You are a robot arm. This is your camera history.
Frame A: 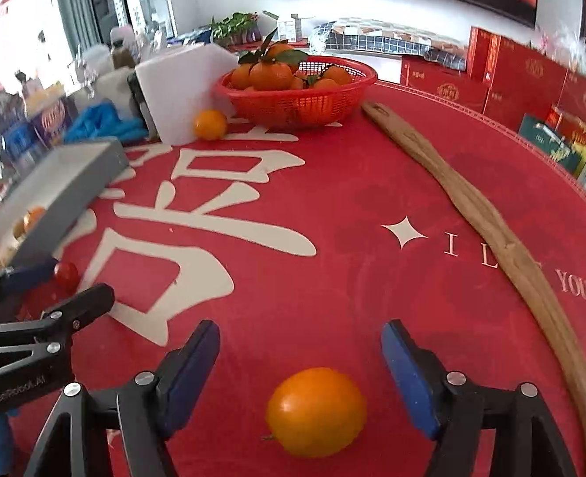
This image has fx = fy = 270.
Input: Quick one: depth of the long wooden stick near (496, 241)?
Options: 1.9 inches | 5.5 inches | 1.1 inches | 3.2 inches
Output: 5.5 inches
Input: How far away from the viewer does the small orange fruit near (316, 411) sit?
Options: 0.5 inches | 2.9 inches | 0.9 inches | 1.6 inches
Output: 2.9 inches
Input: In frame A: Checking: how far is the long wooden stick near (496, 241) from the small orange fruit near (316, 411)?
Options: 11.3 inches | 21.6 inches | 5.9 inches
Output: 5.9 inches
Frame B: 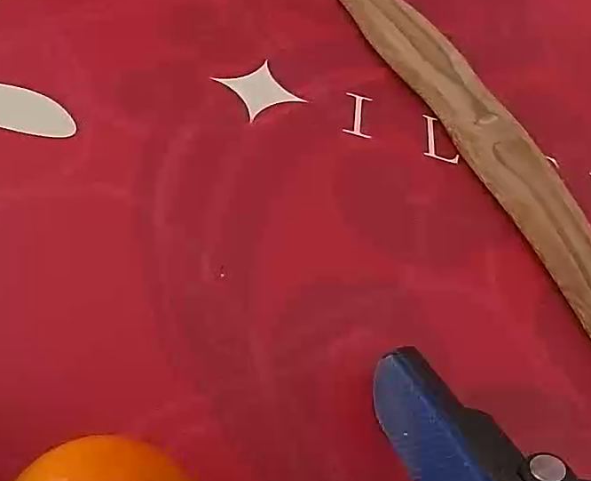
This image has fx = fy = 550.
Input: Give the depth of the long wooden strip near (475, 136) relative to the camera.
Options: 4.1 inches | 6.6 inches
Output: 6.6 inches
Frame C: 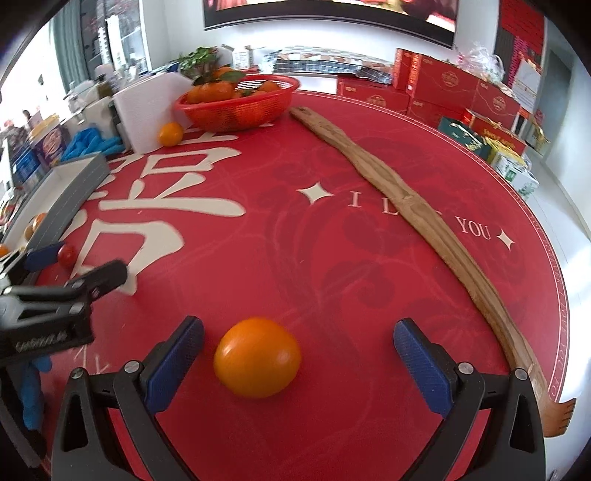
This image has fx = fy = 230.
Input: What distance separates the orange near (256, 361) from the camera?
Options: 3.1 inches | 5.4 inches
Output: 3.1 inches
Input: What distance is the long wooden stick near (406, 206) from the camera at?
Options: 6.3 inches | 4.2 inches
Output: 6.3 inches
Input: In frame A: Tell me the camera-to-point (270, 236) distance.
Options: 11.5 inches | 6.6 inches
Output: 6.6 inches
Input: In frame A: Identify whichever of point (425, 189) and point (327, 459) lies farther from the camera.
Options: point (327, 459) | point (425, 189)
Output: point (425, 189)
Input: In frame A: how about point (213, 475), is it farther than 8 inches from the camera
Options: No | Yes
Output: No
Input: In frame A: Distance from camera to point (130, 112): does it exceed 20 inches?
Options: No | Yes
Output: No
